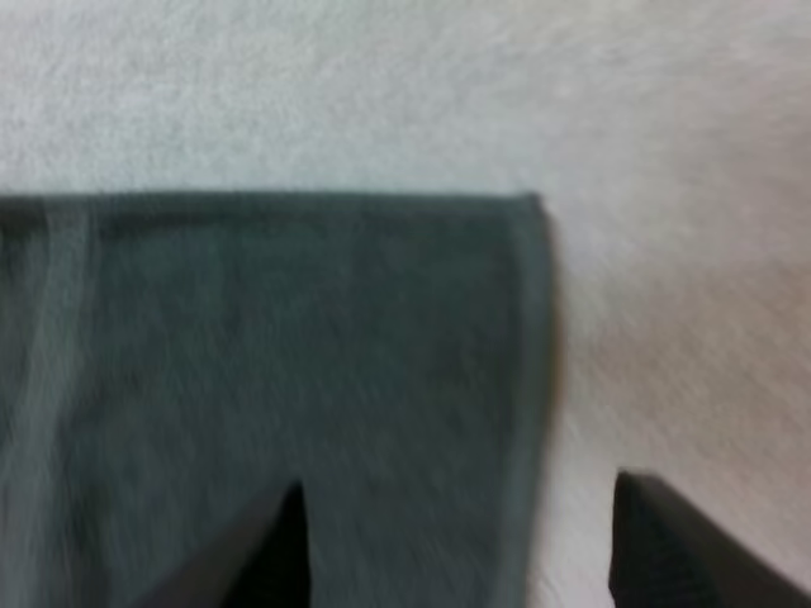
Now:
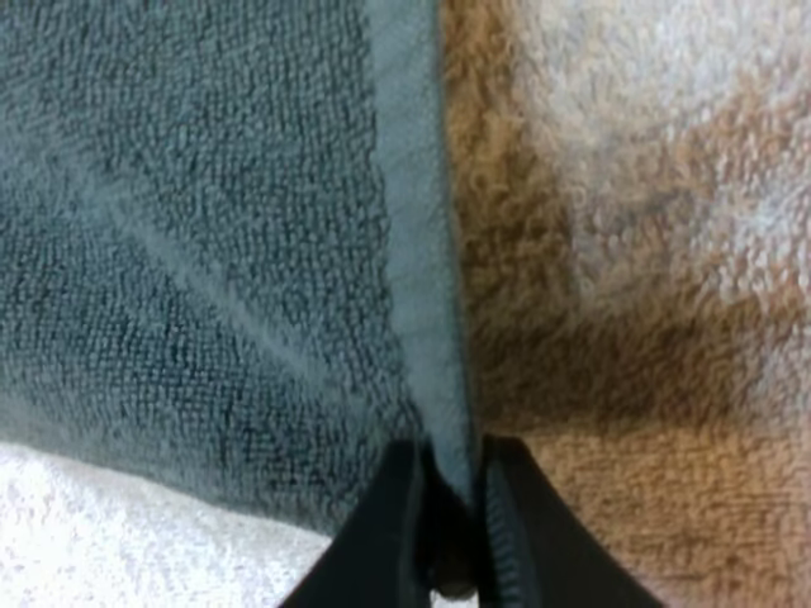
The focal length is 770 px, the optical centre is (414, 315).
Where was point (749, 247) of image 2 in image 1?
out of view
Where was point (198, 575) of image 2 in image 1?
out of view
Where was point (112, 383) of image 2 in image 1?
out of view
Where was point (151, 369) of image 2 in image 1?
out of view
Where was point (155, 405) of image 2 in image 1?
out of view
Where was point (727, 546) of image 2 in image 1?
out of view
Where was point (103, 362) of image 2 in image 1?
out of view
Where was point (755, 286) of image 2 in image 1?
out of view
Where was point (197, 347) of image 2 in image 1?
out of view
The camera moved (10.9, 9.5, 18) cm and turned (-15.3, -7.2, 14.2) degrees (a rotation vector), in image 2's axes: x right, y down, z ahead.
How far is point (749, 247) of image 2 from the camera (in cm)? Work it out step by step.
In image 1: out of view, so can't triangulate
Depth by eye ≈ 13.5 cm
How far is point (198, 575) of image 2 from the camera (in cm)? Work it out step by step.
In image 1: out of view, so can't triangulate
Depth by eye ≈ 19.3 cm
